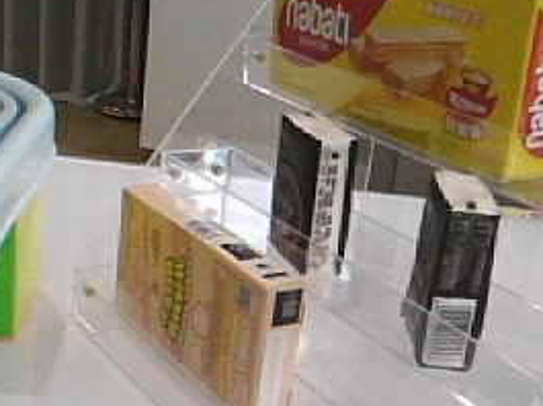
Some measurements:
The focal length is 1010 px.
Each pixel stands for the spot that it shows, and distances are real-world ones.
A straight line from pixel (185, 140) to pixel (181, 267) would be 0.119 metres long.
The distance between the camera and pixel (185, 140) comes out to 0.626 metres.
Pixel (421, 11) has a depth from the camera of 0.496 metres.
